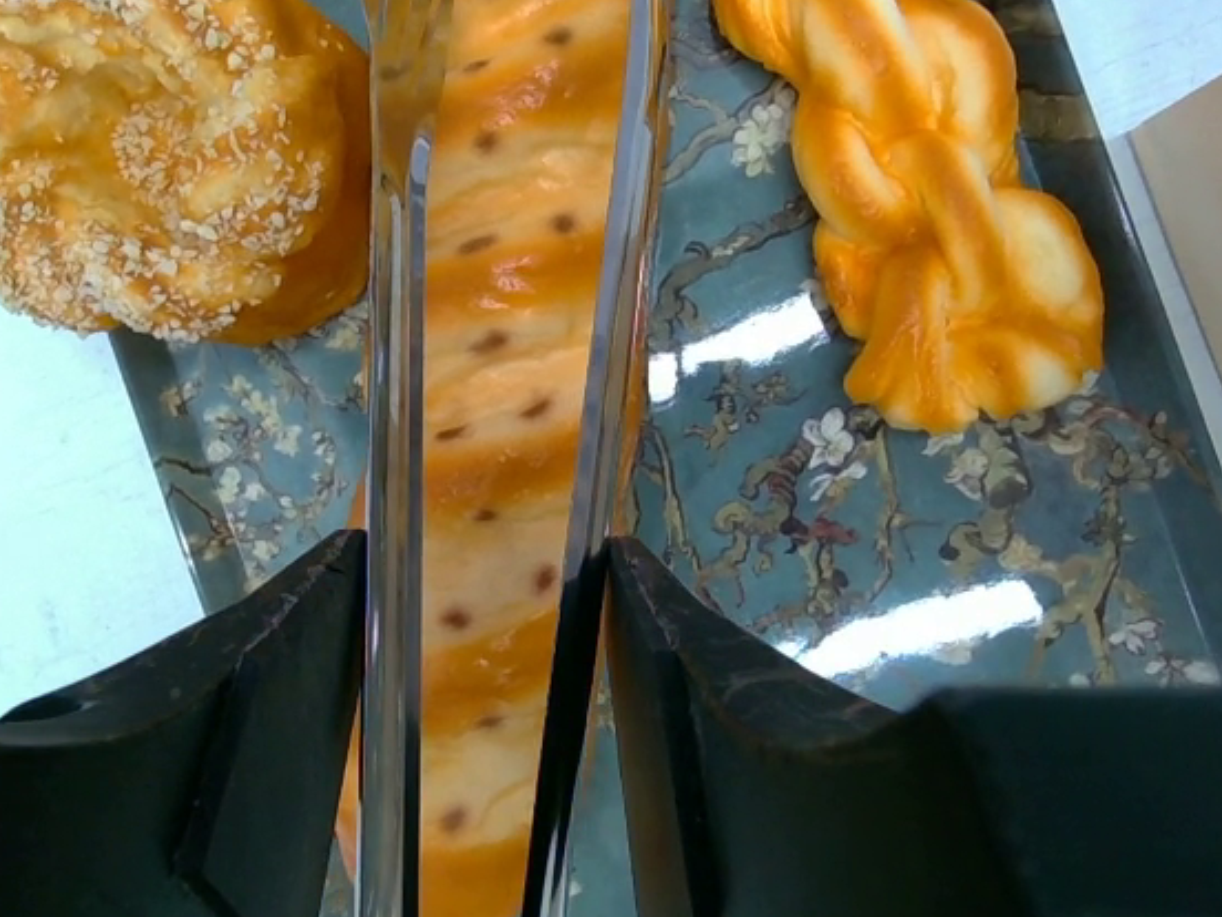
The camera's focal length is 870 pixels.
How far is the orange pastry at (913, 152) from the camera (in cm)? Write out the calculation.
True size ≈ 5.7 cm
Opposite edges: (807, 189), (1016, 117)
Size in the image = √((1016 - 807)² + (189 - 117)²) = 221 px
Distance from the camera = focal length × true size / size in the image = 870 × 5.7 / 221 = 22.4 cm
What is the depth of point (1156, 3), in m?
0.243
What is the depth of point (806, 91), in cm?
24.3
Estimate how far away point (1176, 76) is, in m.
0.243
